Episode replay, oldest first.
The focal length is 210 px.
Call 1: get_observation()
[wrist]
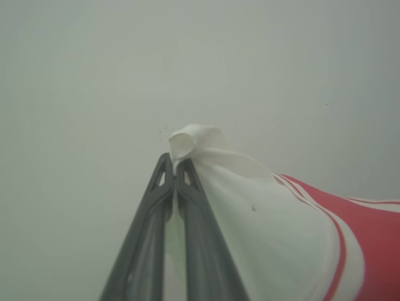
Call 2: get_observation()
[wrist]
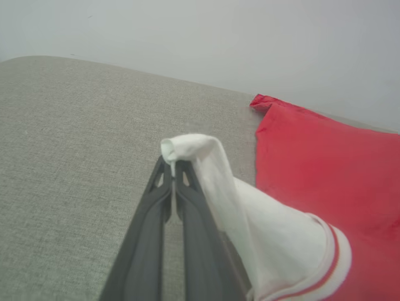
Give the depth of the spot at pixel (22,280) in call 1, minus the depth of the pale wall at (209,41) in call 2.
-19.9 centimetres
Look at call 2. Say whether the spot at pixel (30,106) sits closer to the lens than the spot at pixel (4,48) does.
yes
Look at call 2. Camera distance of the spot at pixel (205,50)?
about 54.4 centimetres
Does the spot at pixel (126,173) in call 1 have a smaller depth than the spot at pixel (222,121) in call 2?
no
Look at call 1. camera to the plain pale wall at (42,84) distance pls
about 38.1 centimetres
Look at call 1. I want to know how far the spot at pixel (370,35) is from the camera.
about 56.7 centimetres
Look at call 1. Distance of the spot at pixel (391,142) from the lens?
about 53.5 centimetres
